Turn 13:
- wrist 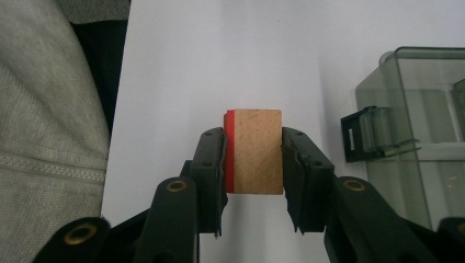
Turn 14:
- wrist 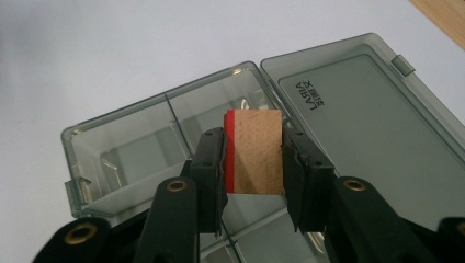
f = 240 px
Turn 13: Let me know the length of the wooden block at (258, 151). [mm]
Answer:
Looks like 29 millimeters.
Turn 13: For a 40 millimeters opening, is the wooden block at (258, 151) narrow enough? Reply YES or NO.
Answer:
YES
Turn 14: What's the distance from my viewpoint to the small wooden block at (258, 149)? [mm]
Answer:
Depth: 84 millimeters.
